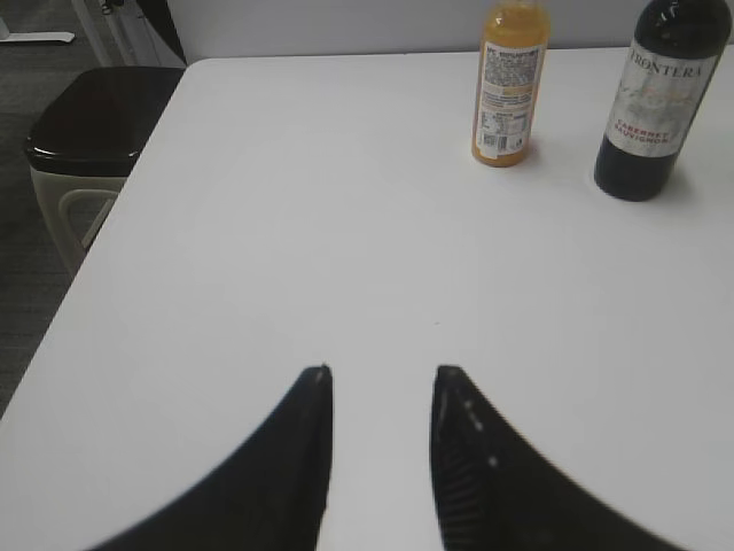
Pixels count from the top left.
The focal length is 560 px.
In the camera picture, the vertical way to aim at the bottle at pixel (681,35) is up.
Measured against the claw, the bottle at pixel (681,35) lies right.
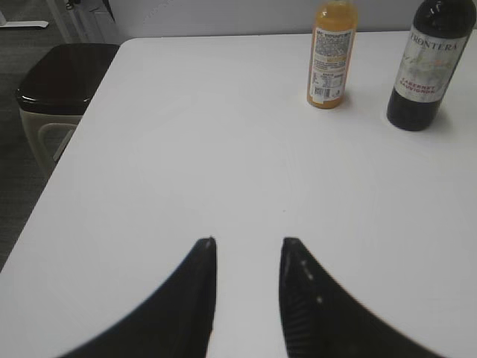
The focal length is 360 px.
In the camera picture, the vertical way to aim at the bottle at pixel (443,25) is up.
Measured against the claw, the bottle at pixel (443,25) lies right.
